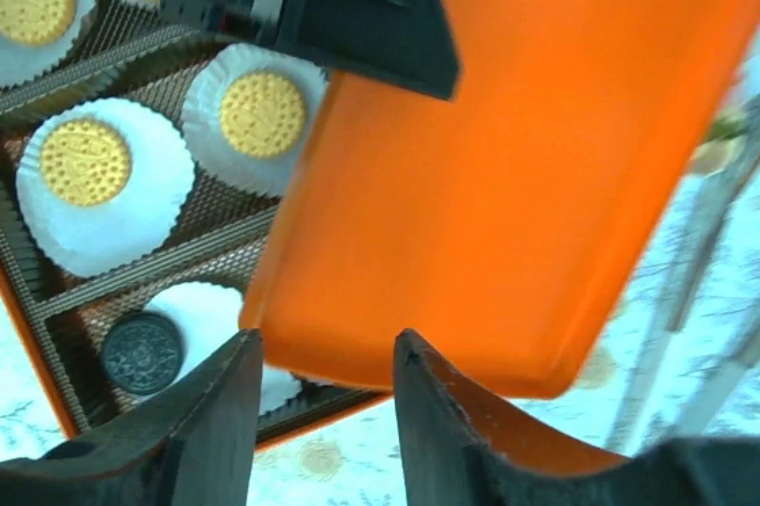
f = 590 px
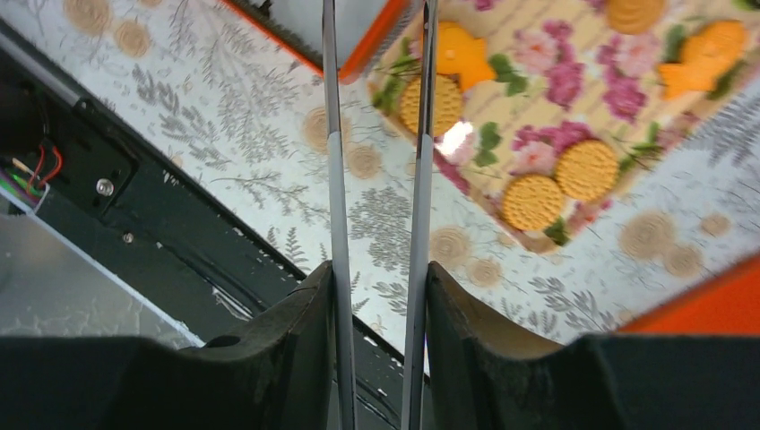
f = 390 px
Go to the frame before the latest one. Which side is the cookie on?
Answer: left
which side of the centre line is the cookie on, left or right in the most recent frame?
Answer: right
